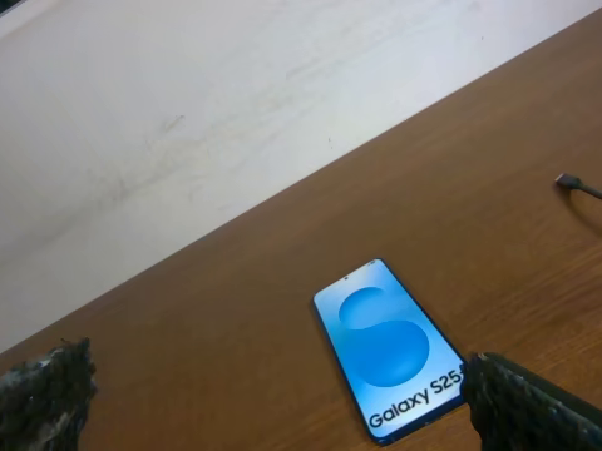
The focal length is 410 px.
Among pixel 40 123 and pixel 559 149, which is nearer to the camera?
pixel 559 149

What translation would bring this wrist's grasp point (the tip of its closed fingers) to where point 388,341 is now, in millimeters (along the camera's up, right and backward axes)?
(-53, 69, -210)

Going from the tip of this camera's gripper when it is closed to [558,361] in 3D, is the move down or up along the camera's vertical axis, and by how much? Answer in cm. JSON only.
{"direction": "down", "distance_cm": 4.5}

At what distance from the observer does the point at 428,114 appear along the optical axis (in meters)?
0.601

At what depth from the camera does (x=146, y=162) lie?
58.2cm

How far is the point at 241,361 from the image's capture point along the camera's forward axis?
366 mm

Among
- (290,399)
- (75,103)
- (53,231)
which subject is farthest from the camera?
(53,231)

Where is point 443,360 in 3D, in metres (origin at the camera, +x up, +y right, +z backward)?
(-0.089, 0.094, -0.272)

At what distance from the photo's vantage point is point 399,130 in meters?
0.601

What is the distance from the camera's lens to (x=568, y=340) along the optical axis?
24.6 cm

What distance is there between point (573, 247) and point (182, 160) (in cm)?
48.6

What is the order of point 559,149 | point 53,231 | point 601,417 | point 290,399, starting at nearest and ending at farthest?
point 601,417 < point 290,399 < point 559,149 < point 53,231

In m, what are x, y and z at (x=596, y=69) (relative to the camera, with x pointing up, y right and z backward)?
(0.180, 0.340, -0.476)

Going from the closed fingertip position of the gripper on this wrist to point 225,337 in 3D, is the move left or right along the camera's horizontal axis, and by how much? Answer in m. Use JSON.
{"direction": "left", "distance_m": 0.072}

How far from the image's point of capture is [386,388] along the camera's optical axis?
0.898 feet

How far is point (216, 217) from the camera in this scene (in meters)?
0.638

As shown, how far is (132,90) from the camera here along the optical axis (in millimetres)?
540

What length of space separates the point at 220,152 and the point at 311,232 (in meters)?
0.206

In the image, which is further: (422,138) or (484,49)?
(484,49)

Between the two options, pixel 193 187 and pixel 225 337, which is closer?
pixel 225 337

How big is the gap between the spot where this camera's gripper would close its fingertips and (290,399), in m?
0.233

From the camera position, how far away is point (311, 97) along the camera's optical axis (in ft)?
1.932

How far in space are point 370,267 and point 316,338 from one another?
0.085 metres

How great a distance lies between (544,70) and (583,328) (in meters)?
0.417

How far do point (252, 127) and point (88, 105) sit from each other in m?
0.224

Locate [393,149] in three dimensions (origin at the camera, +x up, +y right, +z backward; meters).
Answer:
(0.104, 0.126, -0.563)

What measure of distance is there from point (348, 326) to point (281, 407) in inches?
3.26
